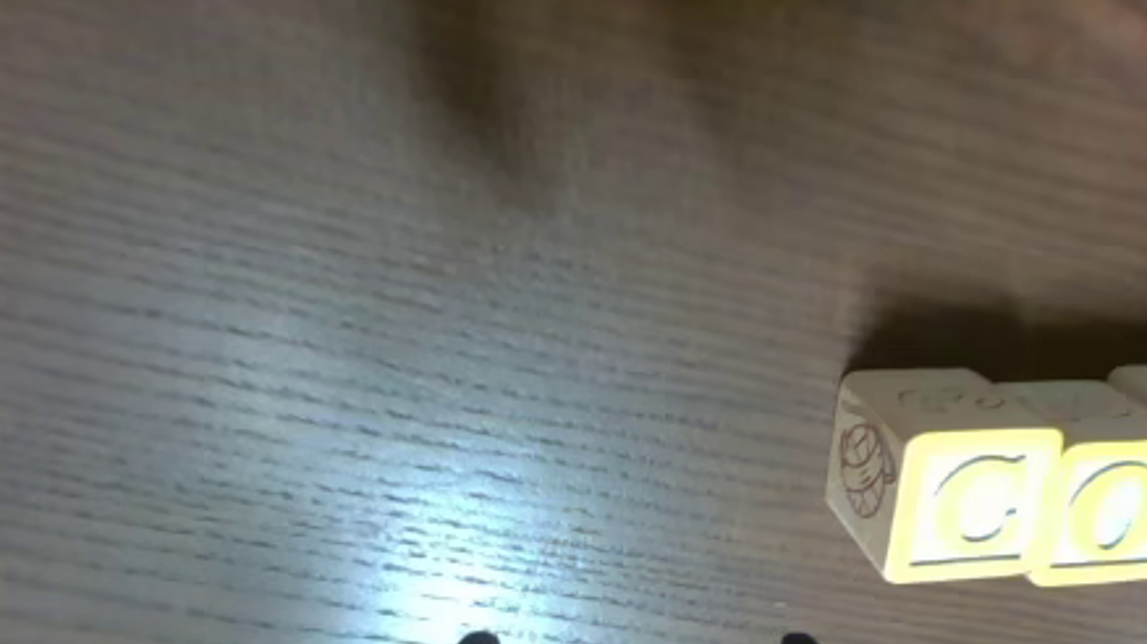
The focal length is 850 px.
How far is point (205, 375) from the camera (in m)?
0.151
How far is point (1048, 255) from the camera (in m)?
0.168
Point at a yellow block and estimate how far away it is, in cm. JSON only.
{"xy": [975, 472], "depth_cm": 14.7}
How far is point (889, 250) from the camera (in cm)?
16.3
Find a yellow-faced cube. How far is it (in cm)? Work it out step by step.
Location: (1122, 490)
Edge pixels: (1101, 382), (1116, 581)
Span in the image = √((1116 − 1101)² + (581 − 382)²) = 200 px
Real span ≈ 3.9 cm
Depth = focal length × real span ÷ span in the image = 850 × 3.9 ÷ 200 = 16.6 cm
